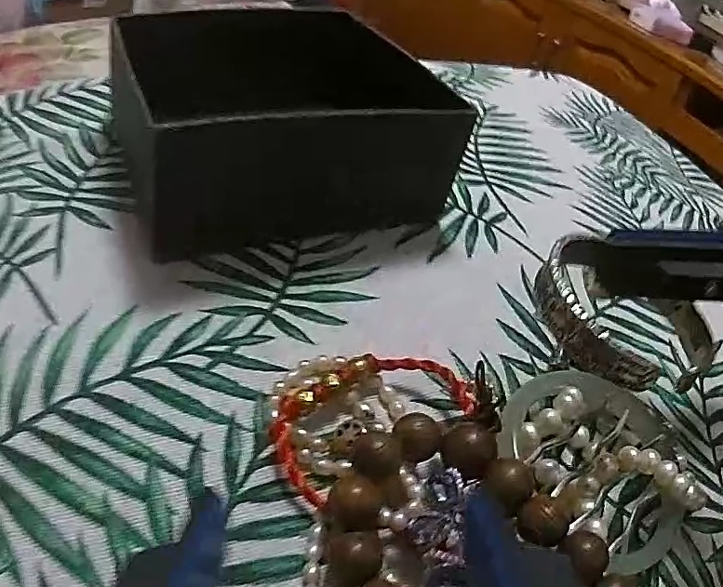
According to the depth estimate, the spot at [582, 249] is 6.8in from the camera.
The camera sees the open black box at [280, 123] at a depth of 7.1in.
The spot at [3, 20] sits 59.8in from the camera.
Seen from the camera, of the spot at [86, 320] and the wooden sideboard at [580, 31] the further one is the wooden sideboard at [580, 31].
